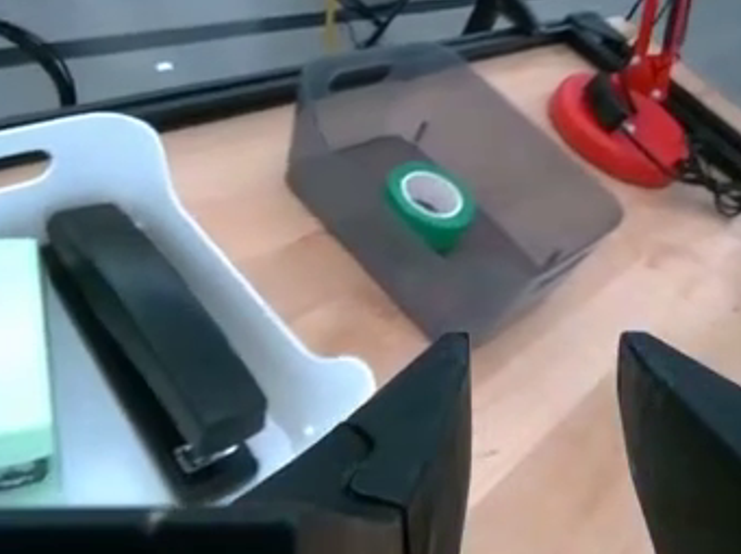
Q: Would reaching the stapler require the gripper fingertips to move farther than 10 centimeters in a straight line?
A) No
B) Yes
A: B
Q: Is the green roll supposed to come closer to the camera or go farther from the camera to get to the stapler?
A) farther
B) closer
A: B
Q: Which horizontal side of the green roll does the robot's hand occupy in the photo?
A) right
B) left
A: A
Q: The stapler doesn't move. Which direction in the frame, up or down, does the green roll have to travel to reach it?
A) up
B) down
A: B
